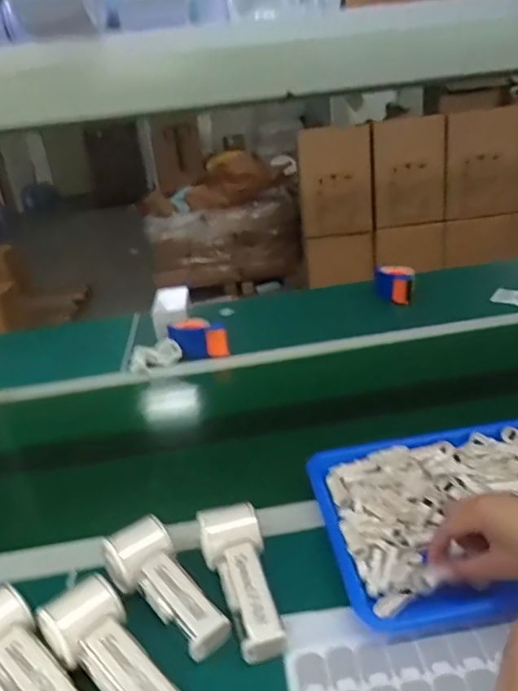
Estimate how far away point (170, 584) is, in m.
0.466
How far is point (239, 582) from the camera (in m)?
0.481
